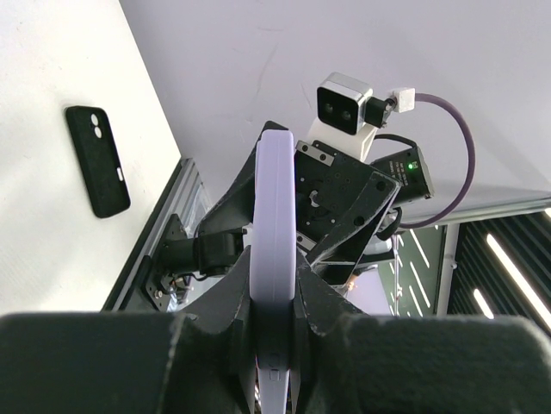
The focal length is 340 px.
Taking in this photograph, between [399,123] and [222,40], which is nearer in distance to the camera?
[222,40]

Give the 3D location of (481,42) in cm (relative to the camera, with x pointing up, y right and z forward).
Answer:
(33.2, 40.0, 65.5)

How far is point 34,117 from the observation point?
368 mm

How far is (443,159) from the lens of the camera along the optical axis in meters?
0.81

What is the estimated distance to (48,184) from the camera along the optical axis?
375 mm

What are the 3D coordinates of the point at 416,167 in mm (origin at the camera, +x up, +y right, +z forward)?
(44, 136, 331)

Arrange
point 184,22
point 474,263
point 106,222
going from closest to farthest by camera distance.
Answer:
1. point 106,222
2. point 184,22
3. point 474,263

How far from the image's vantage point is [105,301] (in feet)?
1.44

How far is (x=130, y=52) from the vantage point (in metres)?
0.60

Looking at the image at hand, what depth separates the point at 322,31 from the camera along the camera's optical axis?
2.163 feet

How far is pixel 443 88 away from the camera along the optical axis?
0.71m

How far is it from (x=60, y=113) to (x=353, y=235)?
38.2 centimetres

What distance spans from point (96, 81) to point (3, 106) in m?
0.18

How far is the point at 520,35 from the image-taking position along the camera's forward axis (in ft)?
2.12

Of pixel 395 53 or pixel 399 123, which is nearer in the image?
pixel 395 53

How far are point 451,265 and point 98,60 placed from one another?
15.746 feet

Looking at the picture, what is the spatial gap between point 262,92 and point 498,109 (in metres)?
0.52

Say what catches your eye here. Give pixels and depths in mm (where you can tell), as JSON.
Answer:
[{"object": "purple cable", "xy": [430, 101]}, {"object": "tiny green light", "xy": [410, 165], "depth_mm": 334}]
